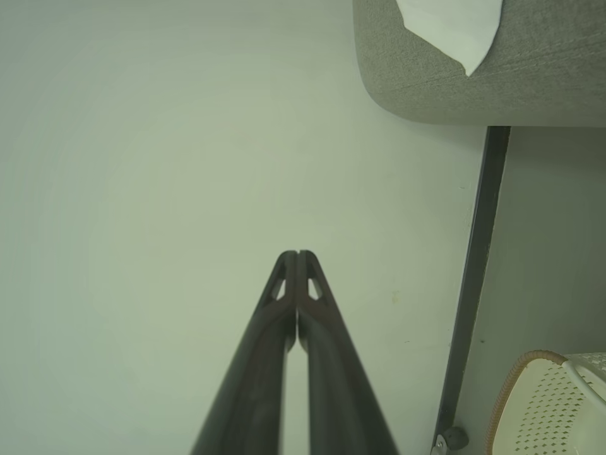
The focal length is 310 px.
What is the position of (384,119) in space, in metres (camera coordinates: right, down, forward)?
(0.143, -0.188, 0.550)

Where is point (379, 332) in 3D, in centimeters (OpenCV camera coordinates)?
(18.0, 24.5, 70.1)

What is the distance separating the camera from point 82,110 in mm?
485

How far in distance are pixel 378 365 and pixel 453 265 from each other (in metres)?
0.302

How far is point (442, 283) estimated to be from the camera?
0.678 m

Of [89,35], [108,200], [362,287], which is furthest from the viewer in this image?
[362,287]

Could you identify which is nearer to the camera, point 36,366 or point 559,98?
point 559,98

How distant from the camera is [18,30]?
0.437 metres

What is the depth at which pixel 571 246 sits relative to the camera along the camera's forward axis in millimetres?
469

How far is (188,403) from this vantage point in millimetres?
701

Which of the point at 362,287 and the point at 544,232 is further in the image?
the point at 362,287

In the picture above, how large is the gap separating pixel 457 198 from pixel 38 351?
0.898 metres

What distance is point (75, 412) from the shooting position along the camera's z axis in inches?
25.84

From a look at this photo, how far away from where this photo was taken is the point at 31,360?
1.966ft

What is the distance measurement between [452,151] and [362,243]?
0.792ft

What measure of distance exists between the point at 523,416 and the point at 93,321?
2.584 ft

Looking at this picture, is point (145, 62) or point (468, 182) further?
point (468, 182)

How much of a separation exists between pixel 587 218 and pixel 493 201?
0.185 metres

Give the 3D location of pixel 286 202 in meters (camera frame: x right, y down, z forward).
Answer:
(-0.029, -0.046, 0.578)

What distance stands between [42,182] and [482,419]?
102.3 centimetres

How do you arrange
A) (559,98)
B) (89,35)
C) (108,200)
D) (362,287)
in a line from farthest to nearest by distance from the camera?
1. (362,287)
2. (108,200)
3. (89,35)
4. (559,98)

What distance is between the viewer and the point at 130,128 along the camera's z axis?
0.504 meters

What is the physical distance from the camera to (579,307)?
45.6cm
